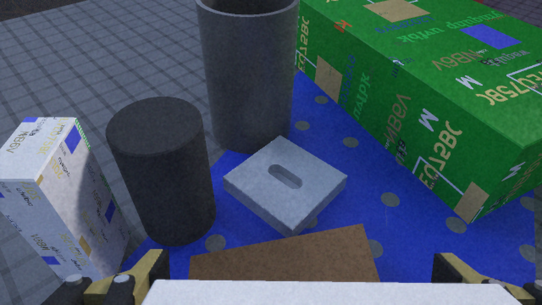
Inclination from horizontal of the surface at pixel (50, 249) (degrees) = 90
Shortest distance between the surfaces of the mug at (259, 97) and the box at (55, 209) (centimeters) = 9.5
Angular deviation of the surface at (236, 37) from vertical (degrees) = 0
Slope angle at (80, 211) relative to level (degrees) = 90
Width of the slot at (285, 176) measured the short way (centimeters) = 1.1
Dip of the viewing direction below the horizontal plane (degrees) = 44
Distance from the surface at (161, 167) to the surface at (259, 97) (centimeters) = 9.6
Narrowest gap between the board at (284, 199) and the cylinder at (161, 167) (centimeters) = 1.2
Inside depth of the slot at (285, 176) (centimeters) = 0.9
